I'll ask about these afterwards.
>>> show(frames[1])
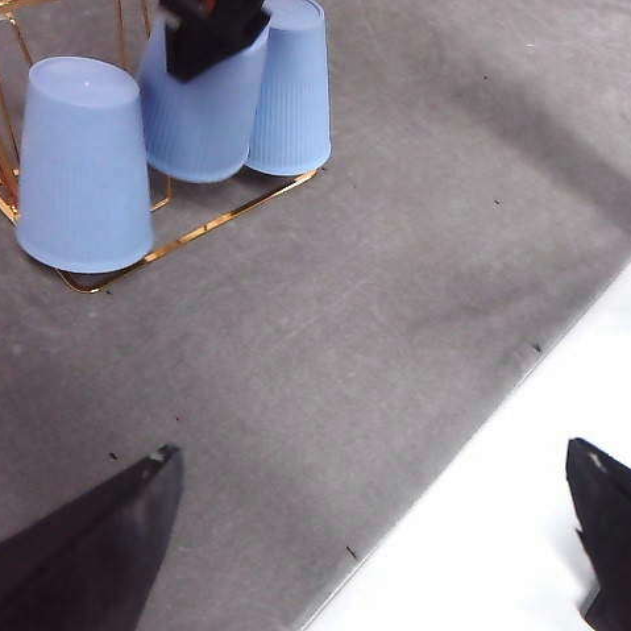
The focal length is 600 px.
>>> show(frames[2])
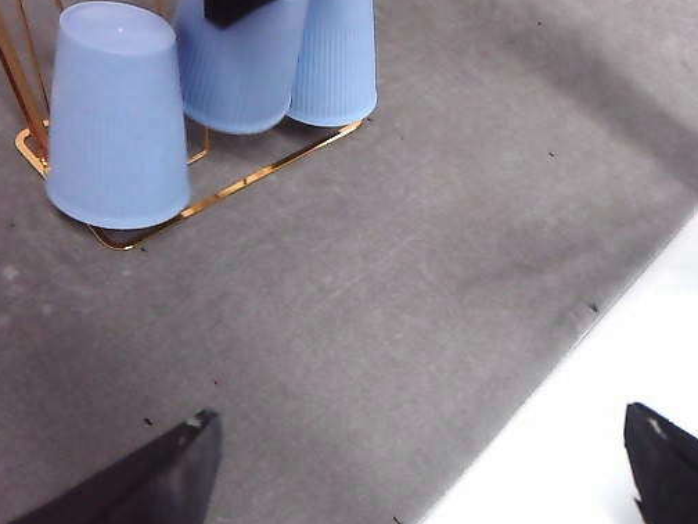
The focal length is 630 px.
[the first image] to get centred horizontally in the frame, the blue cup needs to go right.
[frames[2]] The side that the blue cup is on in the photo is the left.
